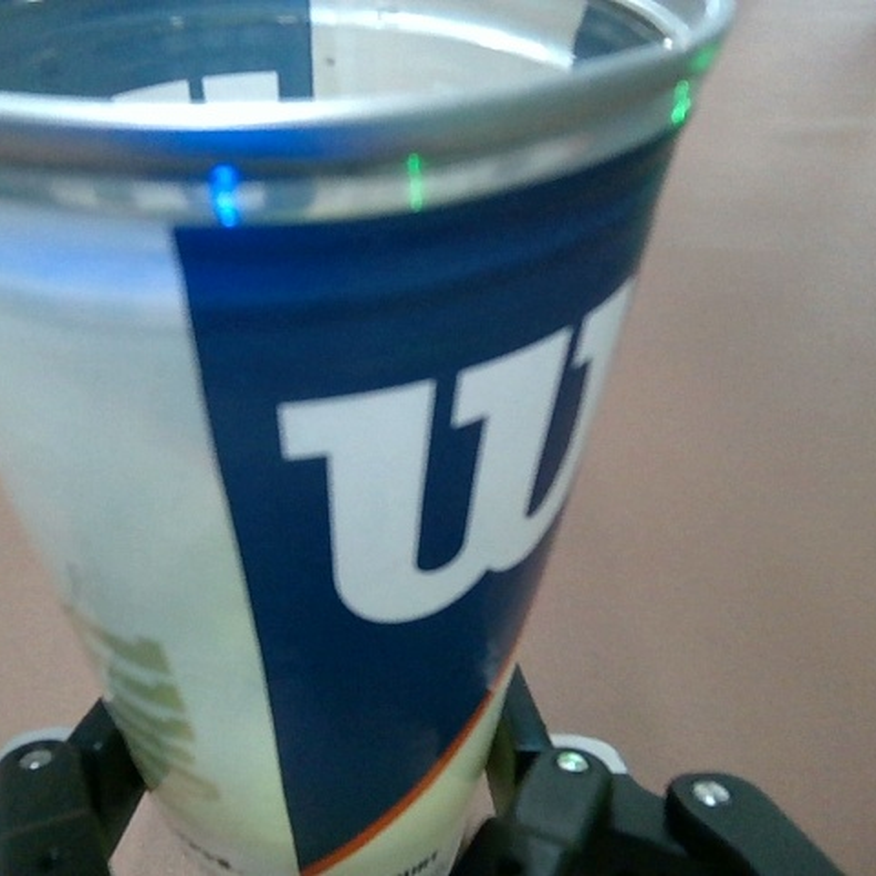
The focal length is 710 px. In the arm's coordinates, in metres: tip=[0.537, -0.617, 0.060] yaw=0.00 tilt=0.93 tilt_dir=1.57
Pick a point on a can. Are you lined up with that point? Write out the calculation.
Can: pixel (267, 274)
Going straight down, the gripper lands at: (334, 817)
Offset right in the image: about 0.004 m
Offset up in the image: about -0.039 m, ignoring height (the point only appears above the landing spot because of the viewpoint)
Image right, in the arm's axes = (cos(yaw), sin(yaw)) = (cos(0.00), sin(0.00)) = (1.000, 0.000)
Image up, in the arm's axes = (-sin(yaw), cos(yaw)) = (0.000, 1.000)
Move = offset right * image right + offset up * image up = 0.004 * (1.000, 0.000) + (-0.039) * (0.000, 1.000) = (0.004, -0.039) m
Target = tip + move = (0.537, -0.617) + (0.004, -0.039) = (0.541, -0.656) m
Distance to move = sqrt(0.004^2 + (-0.039)^2) = 0.039 m
Lined up (within 0.02 m)? 0.039 >= 0.02, so no
